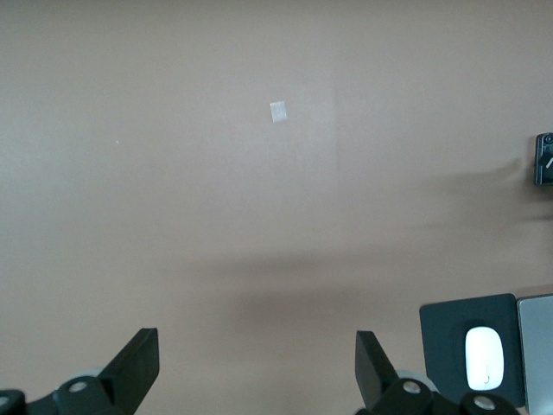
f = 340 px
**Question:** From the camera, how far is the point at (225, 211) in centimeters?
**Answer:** 57.0 centimetres.

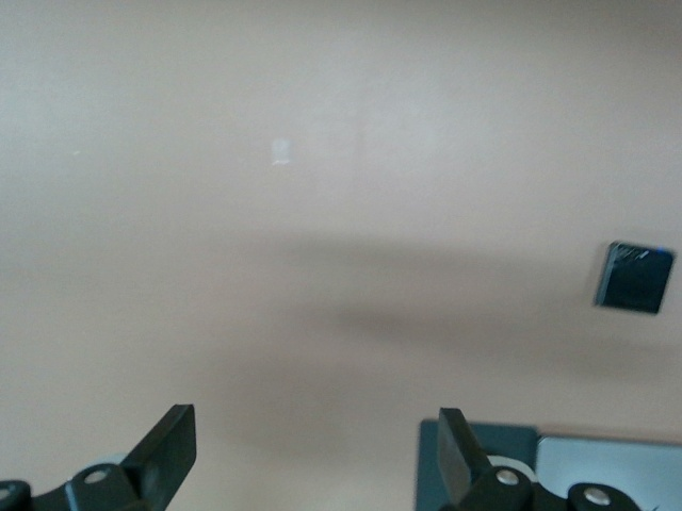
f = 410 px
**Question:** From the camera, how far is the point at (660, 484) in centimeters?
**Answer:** 54.8 centimetres.

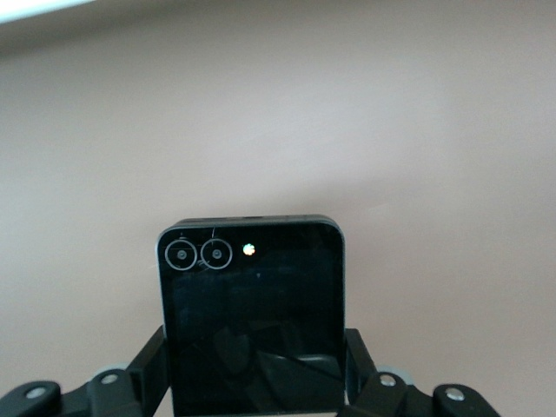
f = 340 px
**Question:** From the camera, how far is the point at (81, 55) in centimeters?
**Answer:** 37.5 centimetres.

